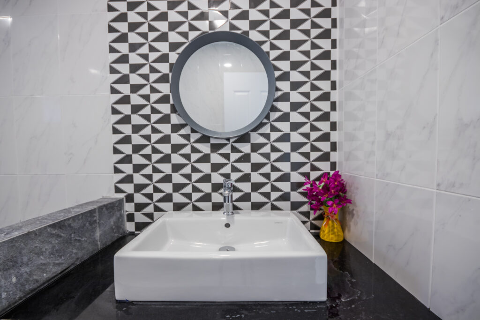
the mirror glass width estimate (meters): 0.384
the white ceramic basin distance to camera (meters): 0.742
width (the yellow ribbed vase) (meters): 0.087
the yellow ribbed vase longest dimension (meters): 0.149
